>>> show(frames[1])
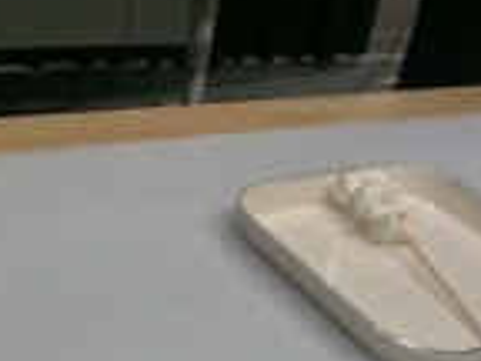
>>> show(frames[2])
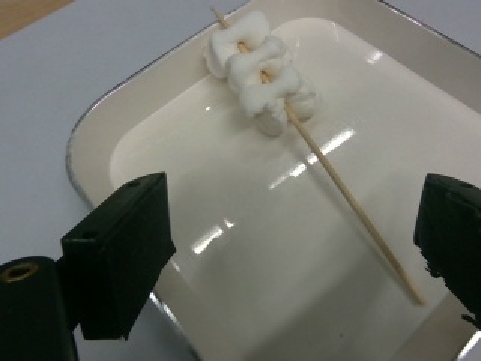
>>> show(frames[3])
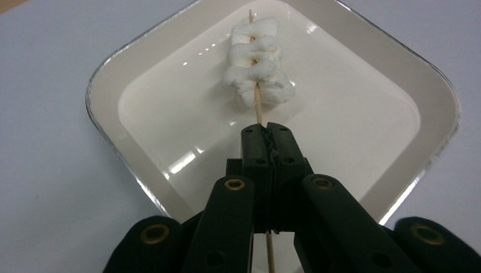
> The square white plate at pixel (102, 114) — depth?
0.128 m
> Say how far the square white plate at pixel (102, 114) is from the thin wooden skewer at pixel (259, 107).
0.082 m
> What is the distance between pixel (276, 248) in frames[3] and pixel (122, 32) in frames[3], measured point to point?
0.165 m
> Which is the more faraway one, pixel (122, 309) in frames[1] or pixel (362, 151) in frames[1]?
Pixel (362, 151) in frames[1]
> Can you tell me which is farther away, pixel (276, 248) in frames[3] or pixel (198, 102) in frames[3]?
Pixel (198, 102) in frames[3]
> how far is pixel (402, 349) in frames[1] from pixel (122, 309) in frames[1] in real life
0.120 m
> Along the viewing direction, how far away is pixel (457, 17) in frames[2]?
0.160 m
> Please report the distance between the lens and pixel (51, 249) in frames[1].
0.356 m
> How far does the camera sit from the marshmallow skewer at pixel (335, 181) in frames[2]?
0.128 m
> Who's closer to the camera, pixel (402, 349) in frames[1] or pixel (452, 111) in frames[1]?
Pixel (402, 349) in frames[1]
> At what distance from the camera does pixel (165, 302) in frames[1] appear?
0.335 m
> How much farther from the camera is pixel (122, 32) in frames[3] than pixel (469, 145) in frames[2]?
0.040 m
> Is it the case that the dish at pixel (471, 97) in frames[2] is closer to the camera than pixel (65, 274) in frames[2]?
Nope
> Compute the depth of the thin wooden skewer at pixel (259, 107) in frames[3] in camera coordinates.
0.132 m
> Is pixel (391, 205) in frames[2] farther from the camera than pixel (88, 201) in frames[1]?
Nope
